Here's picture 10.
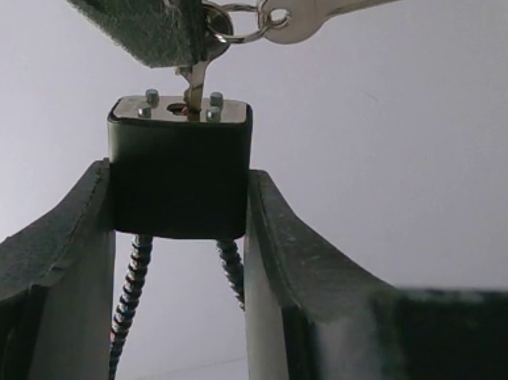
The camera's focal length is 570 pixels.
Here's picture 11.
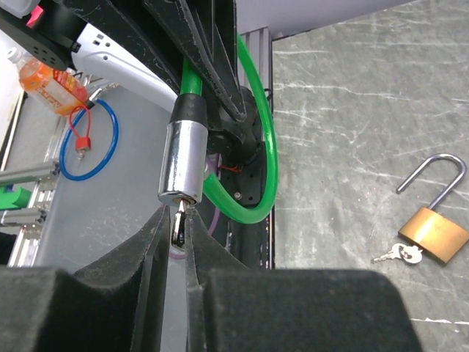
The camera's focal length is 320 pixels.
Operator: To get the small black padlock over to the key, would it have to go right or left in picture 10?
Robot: right
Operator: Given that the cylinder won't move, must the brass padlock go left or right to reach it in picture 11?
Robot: left
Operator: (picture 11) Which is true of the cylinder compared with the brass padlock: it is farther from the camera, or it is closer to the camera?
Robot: closer
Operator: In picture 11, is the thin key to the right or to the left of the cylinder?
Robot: right
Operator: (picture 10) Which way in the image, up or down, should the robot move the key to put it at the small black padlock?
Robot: down
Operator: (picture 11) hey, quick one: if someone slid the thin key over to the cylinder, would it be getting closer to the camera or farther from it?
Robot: closer
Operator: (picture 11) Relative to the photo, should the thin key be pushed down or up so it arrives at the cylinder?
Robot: up
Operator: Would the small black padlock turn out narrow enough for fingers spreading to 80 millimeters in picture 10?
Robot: yes
